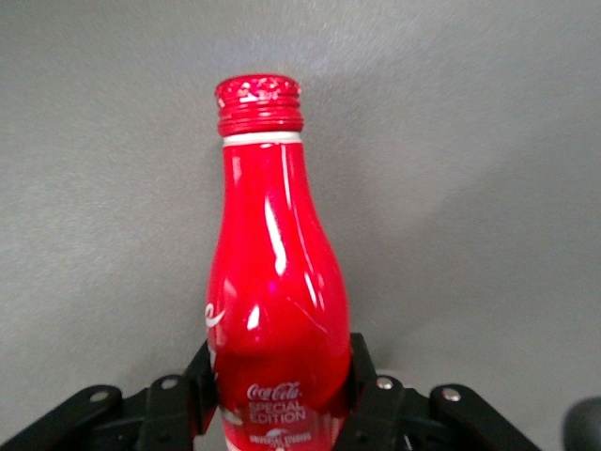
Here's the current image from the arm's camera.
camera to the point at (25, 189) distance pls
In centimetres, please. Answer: Depth: 15.2 cm.
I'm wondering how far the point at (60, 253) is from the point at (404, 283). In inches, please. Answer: I get 6.1 in.
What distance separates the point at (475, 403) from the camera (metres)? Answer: 0.095 m.
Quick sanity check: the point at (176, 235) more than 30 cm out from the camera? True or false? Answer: false
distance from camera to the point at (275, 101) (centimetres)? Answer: Its depth is about 10.4 cm.
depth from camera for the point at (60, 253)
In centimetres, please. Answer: 15.6 cm.
